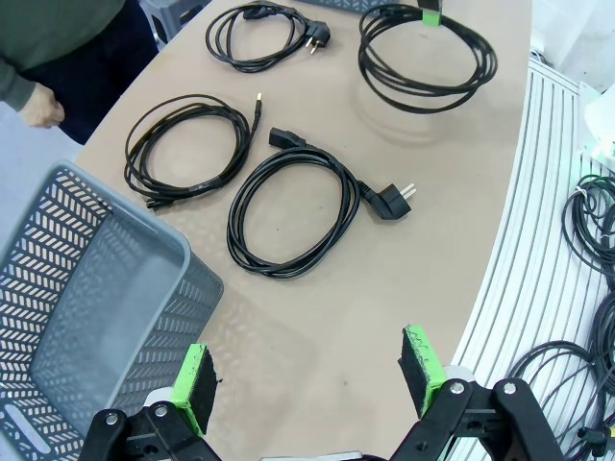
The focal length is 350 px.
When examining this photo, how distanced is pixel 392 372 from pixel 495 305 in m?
0.260

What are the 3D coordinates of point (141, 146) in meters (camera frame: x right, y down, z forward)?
(-0.233, -0.124, 0.441)

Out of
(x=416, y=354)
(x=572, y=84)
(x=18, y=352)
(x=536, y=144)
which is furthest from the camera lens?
(x=572, y=84)

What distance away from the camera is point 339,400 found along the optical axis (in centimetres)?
33.6

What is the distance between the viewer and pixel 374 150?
0.420m

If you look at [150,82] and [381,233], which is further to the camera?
[150,82]

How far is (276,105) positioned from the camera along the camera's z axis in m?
0.451

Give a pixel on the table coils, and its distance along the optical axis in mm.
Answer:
(187, 149), 442 mm

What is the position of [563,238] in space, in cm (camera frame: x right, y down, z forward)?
(46.8, 0.7, 51.3)

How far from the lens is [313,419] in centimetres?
33.2

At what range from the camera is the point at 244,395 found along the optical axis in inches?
13.53

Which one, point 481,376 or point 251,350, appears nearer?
point 251,350

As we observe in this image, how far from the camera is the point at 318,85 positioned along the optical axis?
1.497ft

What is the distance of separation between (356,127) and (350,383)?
30.9 cm

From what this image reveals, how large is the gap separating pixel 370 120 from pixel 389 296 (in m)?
0.226

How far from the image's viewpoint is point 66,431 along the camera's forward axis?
307 millimetres

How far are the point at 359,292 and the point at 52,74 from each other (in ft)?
2.358

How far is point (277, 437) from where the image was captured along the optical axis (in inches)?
12.89

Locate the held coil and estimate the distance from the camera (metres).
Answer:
(423, 58), 0.464 metres
